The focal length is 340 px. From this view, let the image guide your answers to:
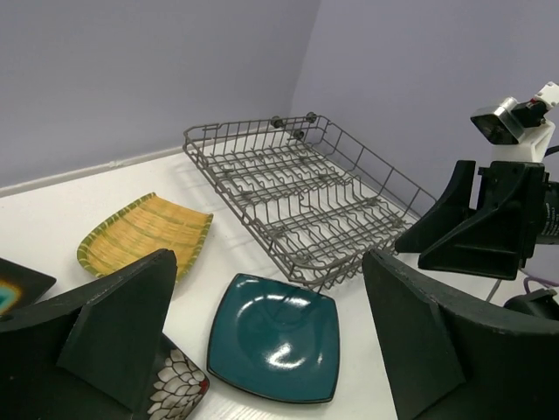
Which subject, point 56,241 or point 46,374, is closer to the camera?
point 46,374

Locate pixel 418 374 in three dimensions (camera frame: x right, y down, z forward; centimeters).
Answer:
(3.6, 4.2, 9.0)

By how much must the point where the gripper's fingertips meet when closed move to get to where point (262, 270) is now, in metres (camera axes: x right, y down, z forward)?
(-0.028, 0.081, 0.448)

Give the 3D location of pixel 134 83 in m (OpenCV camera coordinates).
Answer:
(-0.290, -0.259, 0.669)

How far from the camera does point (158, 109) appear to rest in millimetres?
742

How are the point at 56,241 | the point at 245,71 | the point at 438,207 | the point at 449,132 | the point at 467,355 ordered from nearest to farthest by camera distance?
the point at 467,355 → the point at 438,207 → the point at 56,241 → the point at 449,132 → the point at 245,71

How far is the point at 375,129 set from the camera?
0.902 meters

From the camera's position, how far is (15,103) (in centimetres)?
54.5

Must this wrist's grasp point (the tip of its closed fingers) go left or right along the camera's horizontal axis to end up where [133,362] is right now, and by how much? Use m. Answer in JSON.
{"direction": "left", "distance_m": 0.041}

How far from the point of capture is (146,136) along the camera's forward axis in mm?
760

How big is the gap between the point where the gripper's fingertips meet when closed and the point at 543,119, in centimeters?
30.0

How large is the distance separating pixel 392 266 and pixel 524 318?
0.046m

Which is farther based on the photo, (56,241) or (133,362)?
(56,241)

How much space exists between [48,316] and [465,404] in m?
0.092

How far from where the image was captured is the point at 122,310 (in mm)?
100

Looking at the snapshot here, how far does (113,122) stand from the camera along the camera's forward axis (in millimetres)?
684

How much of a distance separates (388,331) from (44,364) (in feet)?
0.317

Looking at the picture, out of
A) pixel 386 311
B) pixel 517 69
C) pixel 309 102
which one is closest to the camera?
pixel 386 311

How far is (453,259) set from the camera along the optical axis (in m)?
0.297

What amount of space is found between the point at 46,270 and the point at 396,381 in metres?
0.541

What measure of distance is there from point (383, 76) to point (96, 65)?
63.1cm

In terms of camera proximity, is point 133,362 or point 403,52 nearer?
point 133,362

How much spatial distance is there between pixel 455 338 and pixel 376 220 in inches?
29.37

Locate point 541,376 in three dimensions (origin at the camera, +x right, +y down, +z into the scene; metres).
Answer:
(0.040, 0.025, 0.052)

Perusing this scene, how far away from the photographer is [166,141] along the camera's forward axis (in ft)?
2.651

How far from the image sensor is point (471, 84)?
2.344ft

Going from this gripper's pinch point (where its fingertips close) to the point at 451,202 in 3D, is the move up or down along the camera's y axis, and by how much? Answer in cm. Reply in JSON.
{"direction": "up", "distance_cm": 2.9}
